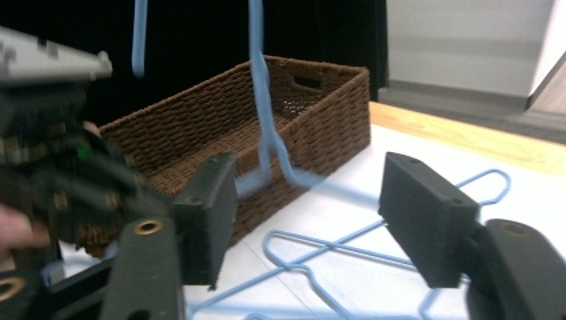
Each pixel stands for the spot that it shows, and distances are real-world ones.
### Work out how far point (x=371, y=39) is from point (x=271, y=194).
roughly 129.6 centimeters

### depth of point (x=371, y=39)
roughly 140.8 centimeters

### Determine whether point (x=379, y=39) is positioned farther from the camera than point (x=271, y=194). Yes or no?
yes

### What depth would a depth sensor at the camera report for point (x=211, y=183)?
roughly 7.9 centimeters

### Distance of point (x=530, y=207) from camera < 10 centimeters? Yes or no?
no

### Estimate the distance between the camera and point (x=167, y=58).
roughly 68.0 centimeters

